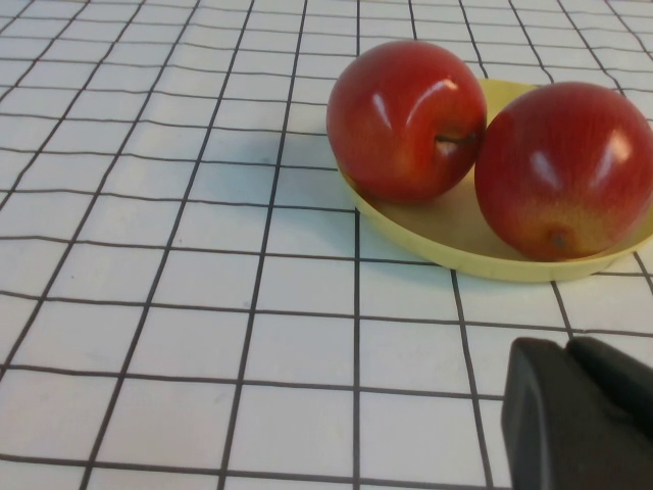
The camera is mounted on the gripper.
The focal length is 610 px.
how far away is point 492,211 from the camera in this shot
(in centimetres) Number only.
30.1
how far away is point 507,283 from the camera in this shot
(in centimetres) Number only.
30.6
how far away is point 139,340 from the camera in this shot
(in centimetres) Number only.
27.7
how far away is point 151,386 from the camera in this shot
(in centimetres) Number only.
25.8
how far away is point 214,300 from the camera in this shot
(in centimetres) Number only.
29.6
how far away is point 399,470 from the camera in this shot
(in centimetres) Number only.
23.2
What depth does the camera see point 50,331 at? (in centimetres) Number only.
28.0
